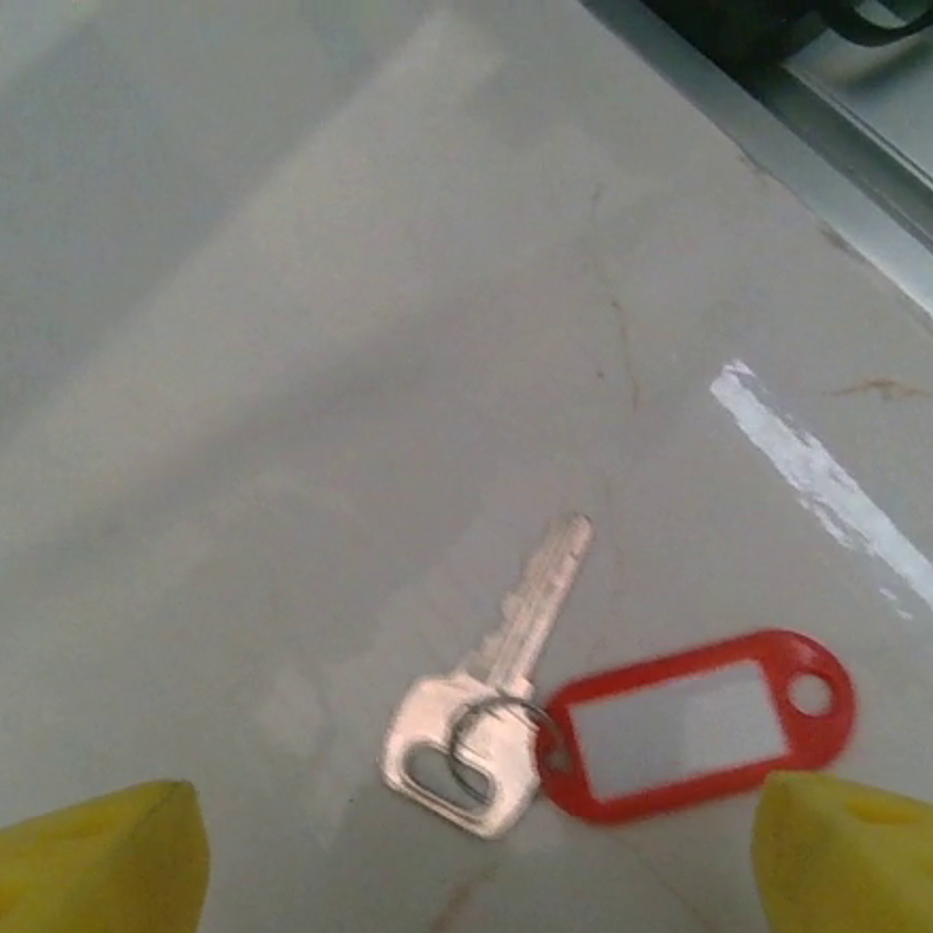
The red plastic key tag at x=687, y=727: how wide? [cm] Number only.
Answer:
2.1
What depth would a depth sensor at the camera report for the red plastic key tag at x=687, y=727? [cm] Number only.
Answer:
12.7
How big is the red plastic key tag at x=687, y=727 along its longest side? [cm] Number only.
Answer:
4.8
